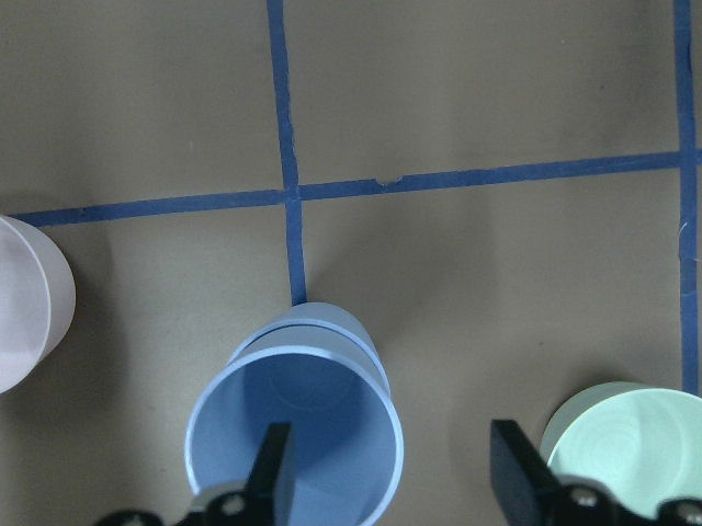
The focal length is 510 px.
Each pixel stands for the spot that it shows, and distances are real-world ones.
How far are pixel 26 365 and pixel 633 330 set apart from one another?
0.39 meters

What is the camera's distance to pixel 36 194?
33.0 cm

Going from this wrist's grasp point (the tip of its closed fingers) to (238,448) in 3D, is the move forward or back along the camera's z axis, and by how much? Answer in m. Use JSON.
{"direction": "forward", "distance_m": 0.088}

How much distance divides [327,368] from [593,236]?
0.18 metres

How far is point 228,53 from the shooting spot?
0.31 m

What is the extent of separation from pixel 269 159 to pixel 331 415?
6.46 inches

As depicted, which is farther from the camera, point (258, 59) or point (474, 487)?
point (474, 487)

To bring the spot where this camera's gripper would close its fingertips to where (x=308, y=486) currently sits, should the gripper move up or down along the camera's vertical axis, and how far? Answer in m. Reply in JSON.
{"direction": "down", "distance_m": 0.055}

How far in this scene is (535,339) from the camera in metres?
0.32

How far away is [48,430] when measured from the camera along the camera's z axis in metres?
0.35

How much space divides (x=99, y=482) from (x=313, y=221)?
232mm

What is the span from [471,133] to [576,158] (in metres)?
0.07

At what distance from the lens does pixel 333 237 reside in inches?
12.75

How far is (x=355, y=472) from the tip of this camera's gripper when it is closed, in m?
0.11

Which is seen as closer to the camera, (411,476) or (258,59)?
(258,59)

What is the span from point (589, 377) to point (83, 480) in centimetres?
34.5

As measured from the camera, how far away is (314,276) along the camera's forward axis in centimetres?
32.7

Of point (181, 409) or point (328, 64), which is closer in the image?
point (328, 64)

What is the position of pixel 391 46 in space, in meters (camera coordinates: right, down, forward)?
(0.023, -0.133, 0.309)

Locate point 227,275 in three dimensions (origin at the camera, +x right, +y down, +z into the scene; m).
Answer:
(-0.081, 0.007, 0.329)

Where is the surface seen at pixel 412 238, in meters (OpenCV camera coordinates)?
(0.038, -0.017, 0.321)

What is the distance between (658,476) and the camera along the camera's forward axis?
1.041ft

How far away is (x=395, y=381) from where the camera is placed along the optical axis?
332mm

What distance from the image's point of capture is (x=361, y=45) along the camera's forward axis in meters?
0.31

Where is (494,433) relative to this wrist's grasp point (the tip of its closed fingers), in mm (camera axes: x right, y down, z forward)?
(29, -9, -13)
